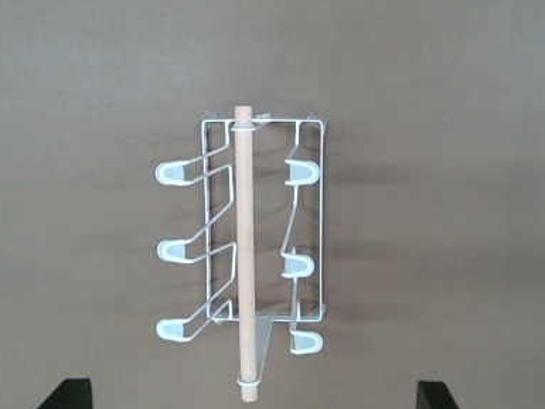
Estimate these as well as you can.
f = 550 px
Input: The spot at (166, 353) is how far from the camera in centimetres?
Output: About 66.1 centimetres.
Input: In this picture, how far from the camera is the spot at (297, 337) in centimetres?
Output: About 47.8 centimetres.
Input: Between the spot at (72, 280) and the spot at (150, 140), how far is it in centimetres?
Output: About 19.4 centimetres.
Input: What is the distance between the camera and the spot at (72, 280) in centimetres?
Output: About 65.5 centimetres.
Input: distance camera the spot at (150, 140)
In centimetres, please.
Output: About 62.0 centimetres.
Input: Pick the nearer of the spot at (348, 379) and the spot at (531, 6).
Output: The spot at (531, 6).
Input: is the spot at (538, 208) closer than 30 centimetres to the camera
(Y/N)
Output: N.
